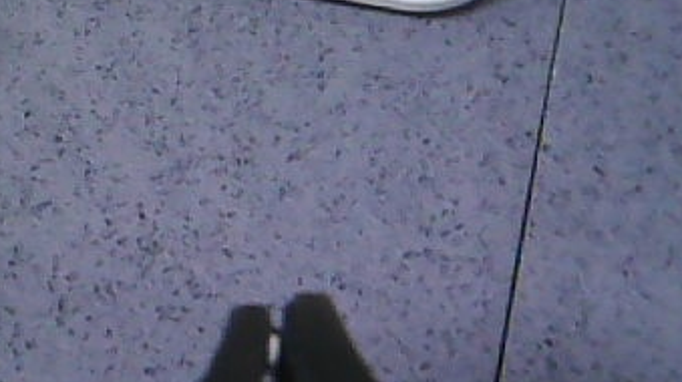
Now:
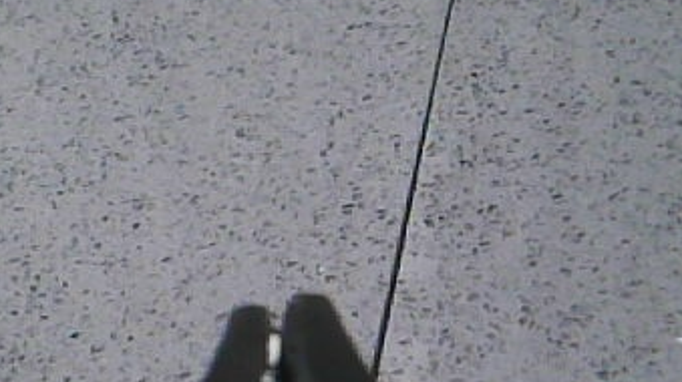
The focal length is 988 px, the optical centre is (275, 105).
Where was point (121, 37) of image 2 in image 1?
[149, 244]
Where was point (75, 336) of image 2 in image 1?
out of view
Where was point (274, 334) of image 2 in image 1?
on the gripper
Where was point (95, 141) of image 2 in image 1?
out of view
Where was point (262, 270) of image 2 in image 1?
out of view
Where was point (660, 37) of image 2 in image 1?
out of view
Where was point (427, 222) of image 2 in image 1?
out of view
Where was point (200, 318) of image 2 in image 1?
out of view
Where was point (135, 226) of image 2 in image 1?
out of view
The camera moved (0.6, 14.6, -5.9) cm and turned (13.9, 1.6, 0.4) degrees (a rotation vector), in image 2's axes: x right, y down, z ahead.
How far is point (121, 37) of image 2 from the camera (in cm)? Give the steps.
Same point in image 1: (149, 244)
Lens distortion: small
Without the rotation = (149, 244) rotated by (-13.9, -1.6, -0.4) degrees = (113, 505)
Parallax in y = 505 - 37 = 468 px
Pixels from centre = 505 - 105 = 400 px
Depth = (focal length * move down - pixels from centre * move ahead) / parallax = (988 * 14.6 - 400 * (-5.9)) / 468 = (14424.8 - (-2360)) / 468 = 16784.8 / 468 = 35.9 cm
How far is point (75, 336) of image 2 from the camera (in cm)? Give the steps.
Same point in image 1: out of view, so can't triangulate
Depth: about 27.3 cm
